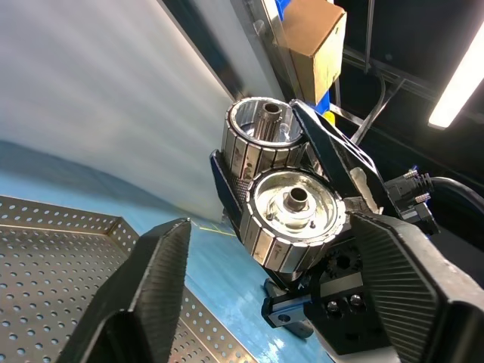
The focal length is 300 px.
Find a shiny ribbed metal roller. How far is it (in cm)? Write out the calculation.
Pixel: (293, 215)
Edge pixels: (257, 261), (317, 176)
Span in pixels = √((317 − 257)² + (261 − 176)²) = 104 px
Physical span ≈ 3.9 cm
Depth = focal length × physical span ÷ span in pixels = 300 × 3.9 ÷ 104 = 11.2 cm
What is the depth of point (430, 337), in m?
0.064
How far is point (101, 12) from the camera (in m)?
0.540
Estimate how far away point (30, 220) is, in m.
0.366
